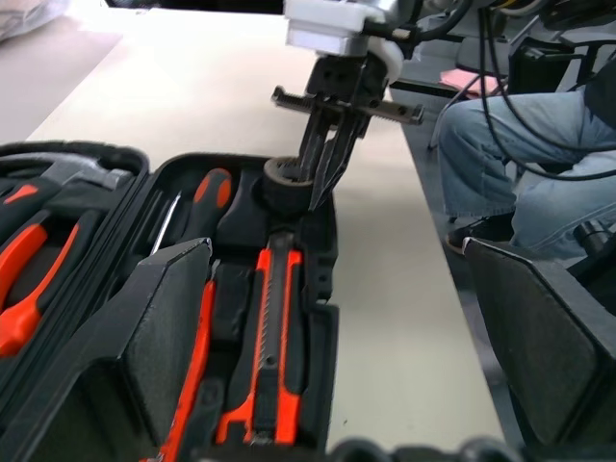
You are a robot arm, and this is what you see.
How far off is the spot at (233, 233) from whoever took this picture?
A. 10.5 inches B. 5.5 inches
A. 10.5 inches
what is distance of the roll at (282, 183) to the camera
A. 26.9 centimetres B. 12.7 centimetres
A. 26.9 centimetres
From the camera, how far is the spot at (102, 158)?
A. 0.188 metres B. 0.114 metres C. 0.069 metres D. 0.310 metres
D. 0.310 metres
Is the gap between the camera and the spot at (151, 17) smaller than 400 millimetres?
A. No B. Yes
A. No
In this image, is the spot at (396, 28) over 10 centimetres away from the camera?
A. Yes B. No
A. Yes
